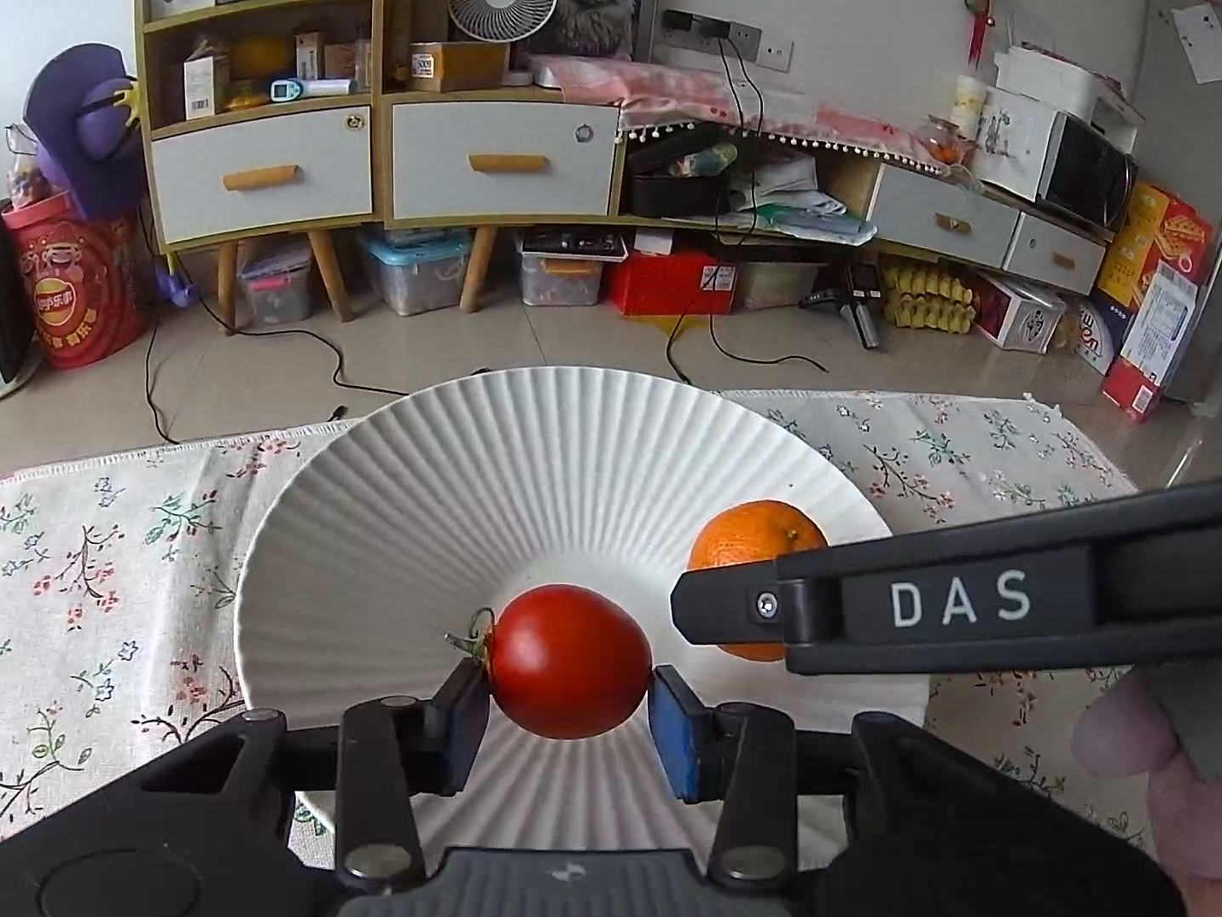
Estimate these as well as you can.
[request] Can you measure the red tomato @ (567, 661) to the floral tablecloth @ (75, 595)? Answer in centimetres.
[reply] approx. 21.1 centimetres
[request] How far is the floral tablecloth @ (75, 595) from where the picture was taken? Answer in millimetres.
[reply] approx. 202 millimetres
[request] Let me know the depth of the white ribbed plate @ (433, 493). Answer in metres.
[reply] approx. 0.223 metres
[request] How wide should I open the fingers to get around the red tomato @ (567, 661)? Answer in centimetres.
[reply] approx. 3.7 centimetres
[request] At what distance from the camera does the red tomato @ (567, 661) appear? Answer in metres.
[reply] approx. 0.135 metres
